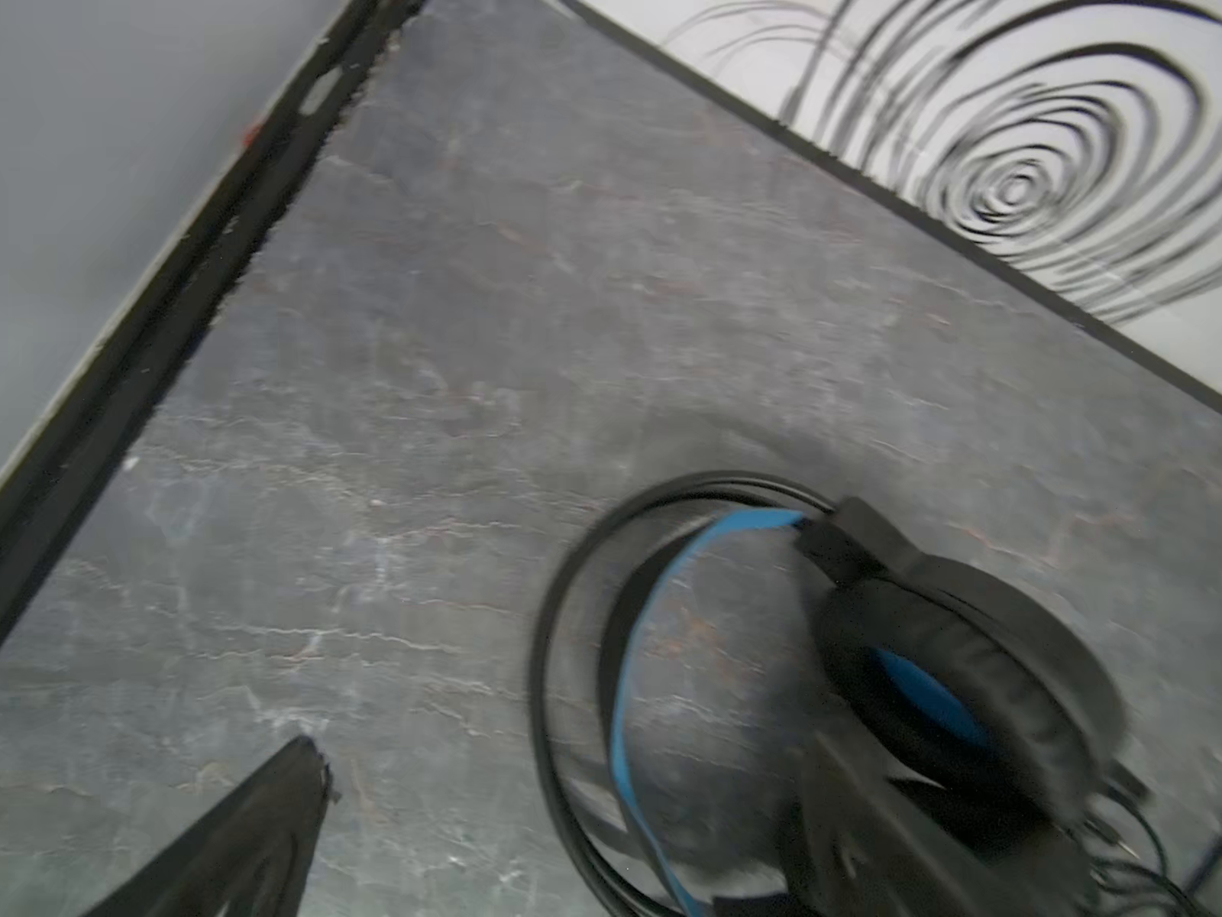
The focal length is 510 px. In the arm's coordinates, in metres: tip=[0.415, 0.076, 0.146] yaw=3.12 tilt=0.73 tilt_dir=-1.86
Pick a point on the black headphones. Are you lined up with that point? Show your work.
Black headphones: pixel (970, 682)
Spot straight below the gripper: (486, 666)
Gap right in the picture ~ 0.167 m
Gap up in the picture ~ -0.002 m
Picture right, in the arm's axes = (cos(yaw), sin(yaw)) = (cos(3.12), sin(3.12)) = (-1.000, 0.022)
Picture up, in the arm's axes = (-sin(yaw), cos(yaw)) = (-0.022, -1.000)
Move = gap right * picture right + gap up * picture up = 0.167 * (-1.000, 0.022) + (-0.002) * (-0.022, -1.000) = (-0.167, 0.006) m
Target = tip + move = (0.415, 0.076) + (-0.167, 0.006) = (0.248, 0.082) m
Distance to move = sqrt((-0.167)**2 + 0.006**2) = 0.167 m
Lined up (within 0.02 m)? 0.167 >= 0.02, so no
